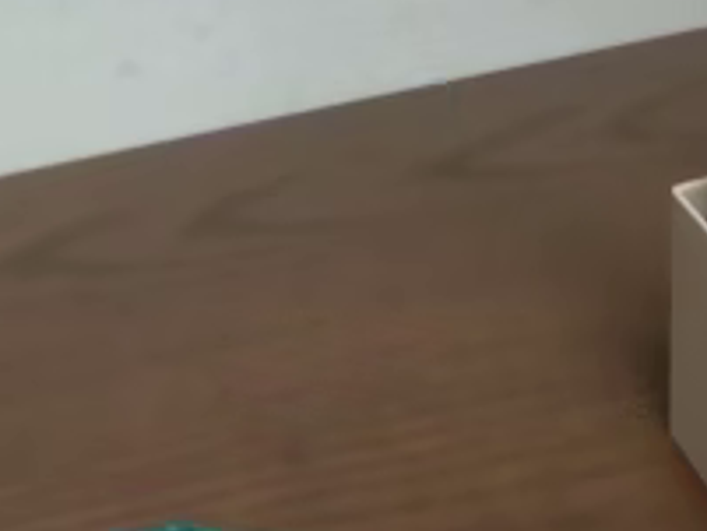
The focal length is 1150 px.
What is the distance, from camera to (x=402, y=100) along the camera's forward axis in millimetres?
626

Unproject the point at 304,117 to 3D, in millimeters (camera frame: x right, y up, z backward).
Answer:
(-25, 80, -624)

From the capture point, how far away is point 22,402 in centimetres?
43.4

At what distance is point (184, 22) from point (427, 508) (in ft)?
1.069

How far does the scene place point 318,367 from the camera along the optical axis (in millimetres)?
427

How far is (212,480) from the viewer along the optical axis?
38.1cm

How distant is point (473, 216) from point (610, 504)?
192 mm

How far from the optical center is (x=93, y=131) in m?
0.607

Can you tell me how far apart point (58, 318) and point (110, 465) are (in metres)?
0.107

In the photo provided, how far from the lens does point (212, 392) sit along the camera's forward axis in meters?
0.424

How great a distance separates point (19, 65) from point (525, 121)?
10.01 inches

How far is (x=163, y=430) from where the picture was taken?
40.7cm

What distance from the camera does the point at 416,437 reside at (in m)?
0.383

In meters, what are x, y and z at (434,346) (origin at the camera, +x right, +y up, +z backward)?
(0.031, -0.030, -0.427)

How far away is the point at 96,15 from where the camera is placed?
578mm

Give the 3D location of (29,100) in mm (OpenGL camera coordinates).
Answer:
(-161, 83, -592)
